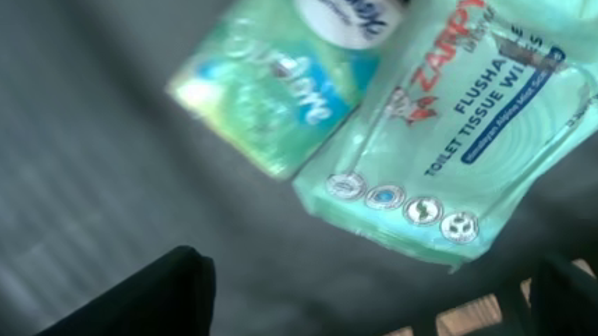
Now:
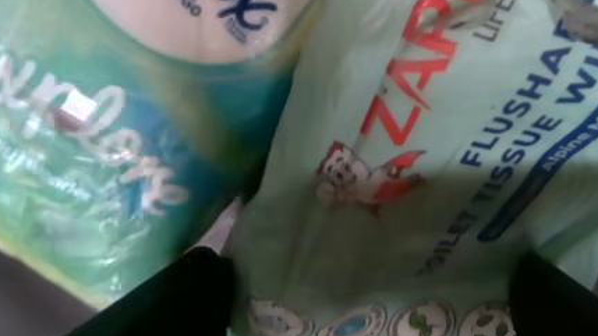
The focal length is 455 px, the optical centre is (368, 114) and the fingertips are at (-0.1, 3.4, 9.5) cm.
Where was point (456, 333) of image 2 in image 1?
[440, 221]
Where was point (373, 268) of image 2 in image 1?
[407, 157]
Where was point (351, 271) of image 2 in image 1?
[391, 159]
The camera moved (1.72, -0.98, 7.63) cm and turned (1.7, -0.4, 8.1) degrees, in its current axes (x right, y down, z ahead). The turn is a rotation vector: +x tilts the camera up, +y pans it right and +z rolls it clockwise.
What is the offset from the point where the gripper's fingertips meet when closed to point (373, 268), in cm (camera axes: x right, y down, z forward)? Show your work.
Same point in image 1: (407, 157)
Lens distortion: small
Without the rotation = (407, 157) rotated by (-1.7, 0.4, -8.1) degrees = (417, 164)
Disparity in y = 164 - 268 = -104 px
Pixels from centre = 164 - 114 = 50 px
Depth = (focal length * move down - pixels from centre * move ahead) / disparity = (455 * (-0.98) - 50 * 7.63) / (-104) = (-445.9 - 381.5) / (-104) = -827.4 / (-104) = 8.0 cm
Right of the camera = (x - centre x) * depth / focal length = (373 - 368) * 8.0 / 455 = 0.1 cm
Down from the camera = (y - centre y) * depth / focal length = (268 - 114) * 8.0 / 455 = 2.7 cm
From the fingertips = (right, down, depth) - fingertips = (0.1, 2.7, 8.0) - (-0.1, 3.4, 9.5) = (0.2, -0.7, -1.5) cm
Would closing now pinch that exact spot? maybe
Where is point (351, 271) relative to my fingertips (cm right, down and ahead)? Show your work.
Same point in image 1: (391, 159)
Lens distortion: small
Without the rotation = (391, 159) rotated by (-1.7, 0.4, -8.1) degrees = (401, 169)
Disparity in y = 169 - 271 = -102 px
Pixels from centre = 169 - 114 = 55 px
Depth = (focal length * move down - pixels from centre * move ahead) / disparity = (455 * (-0.98) - 55 * 7.63) / (-102) = (-445.9 - 419.65) / (-102) = -865.55 / (-102) = 8.5 cm
Right of the camera = (x - centre x) * depth / focal length = (351 - 368) * 8.5 / 455 = -0.3 cm
Down from the camera = (y - centre y) * depth / focal length = (271 - 114) * 8.5 / 455 = 2.9 cm
From the fingertips = (right, down, depth) - fingertips = (-0.3, 2.9, 8.5) - (-0.1, 3.4, 9.5) = (-0.2, -0.5, -1.0) cm
Would closing now pinch that exact spot? yes
